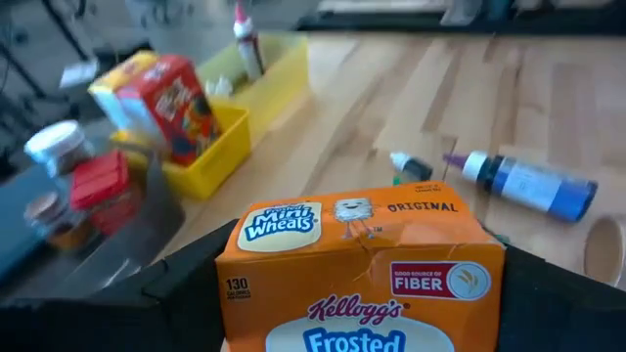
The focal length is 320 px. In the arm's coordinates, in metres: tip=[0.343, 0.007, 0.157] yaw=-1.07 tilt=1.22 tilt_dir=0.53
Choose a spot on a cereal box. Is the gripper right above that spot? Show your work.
Cereal box: at (362, 274)
Where the gripper would land: (345, 234)
Error right in the picture ≈ 0.003 m
Error up in the picture ≈ -0.029 m
Picture right, in the arm's axes = (cos(yaw), sin(yaw)) = (cos(-1.07), sin(-1.07)) = (0.480, -0.877)
Picture up, in the arm's axes = (-sin(yaw), cos(yaw)) = (0.877, 0.480)
Move = error right × picture right + error up × picture up = 0.003 × (0.480, -0.877) + (-0.029) × (0.877, 0.480) = (-0.024, -0.017) m
New position = tip + move = (0.343, 0.007) + (-0.024, -0.017) = (0.319, -0.010) m
Distance to move = √((-0.024)² + (-0.017)²) = 0.029 m
Lined up (within 0.02 m)? 0.029 ≥ 0.02, so no
